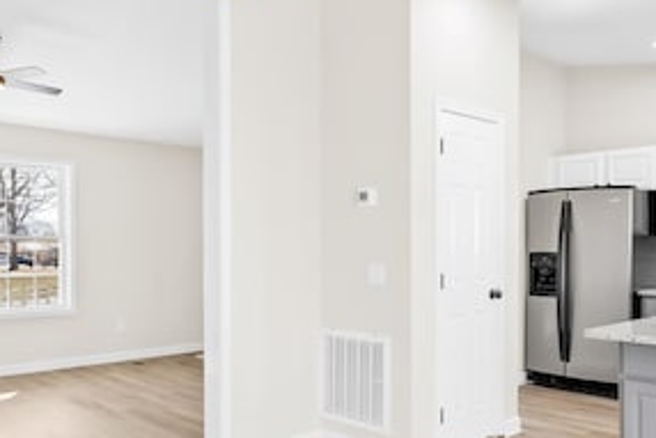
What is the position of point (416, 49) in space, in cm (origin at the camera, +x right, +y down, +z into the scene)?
(51, -96, 370)

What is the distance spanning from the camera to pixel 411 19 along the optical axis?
3670 mm

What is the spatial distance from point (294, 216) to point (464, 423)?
1.67 meters

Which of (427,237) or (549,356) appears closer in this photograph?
(427,237)

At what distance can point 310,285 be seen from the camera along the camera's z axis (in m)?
4.05

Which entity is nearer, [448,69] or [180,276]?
[448,69]

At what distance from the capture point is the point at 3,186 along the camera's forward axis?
703 centimetres

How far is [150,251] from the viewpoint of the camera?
801 cm

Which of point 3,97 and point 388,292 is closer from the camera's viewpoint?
point 388,292

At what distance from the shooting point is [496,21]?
4.25 metres

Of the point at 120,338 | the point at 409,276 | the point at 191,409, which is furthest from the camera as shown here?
the point at 120,338

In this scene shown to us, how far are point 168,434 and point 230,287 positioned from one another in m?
1.47

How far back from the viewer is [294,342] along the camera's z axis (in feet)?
13.0

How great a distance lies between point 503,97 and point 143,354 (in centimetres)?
552

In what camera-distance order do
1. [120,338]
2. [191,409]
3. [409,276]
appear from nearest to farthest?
[409,276] → [191,409] → [120,338]

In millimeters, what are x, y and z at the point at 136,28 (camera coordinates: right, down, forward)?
(-1306, -1293, 4490)

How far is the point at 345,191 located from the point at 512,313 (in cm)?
145

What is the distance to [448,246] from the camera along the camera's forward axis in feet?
12.6

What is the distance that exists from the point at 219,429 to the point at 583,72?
492 cm

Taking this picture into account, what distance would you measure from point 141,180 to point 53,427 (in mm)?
3863

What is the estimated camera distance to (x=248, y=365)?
12.2 feet

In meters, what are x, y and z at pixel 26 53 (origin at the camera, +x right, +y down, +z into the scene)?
(-2.31, -1.25, 5.05)

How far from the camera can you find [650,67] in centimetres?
592
